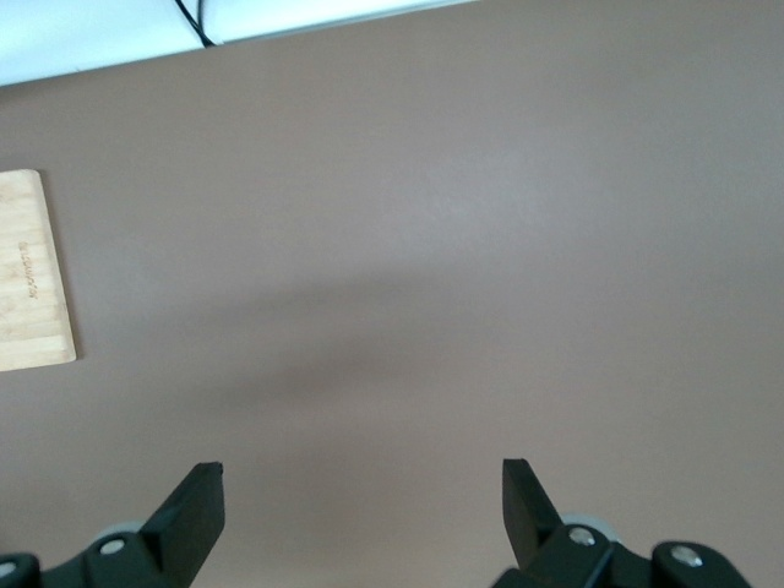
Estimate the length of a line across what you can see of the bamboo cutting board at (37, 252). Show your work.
Physical span ~ 23.8 cm
Opposite edges: (37, 174), (37, 365)
Span in pixels = 365 - 174 = 191 px
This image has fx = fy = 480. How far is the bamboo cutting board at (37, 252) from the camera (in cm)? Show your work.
Depth = focal length * physical span / span in pixels = 480 * 23.8 / 191 = 59.8 cm
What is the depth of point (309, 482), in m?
0.611
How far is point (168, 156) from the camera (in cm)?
57.0
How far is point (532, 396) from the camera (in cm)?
58.9
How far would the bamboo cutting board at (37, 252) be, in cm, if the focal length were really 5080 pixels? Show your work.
Depth = focal length * physical span / span in pixels = 5080 * 23.8 / 191 = 633.0 cm
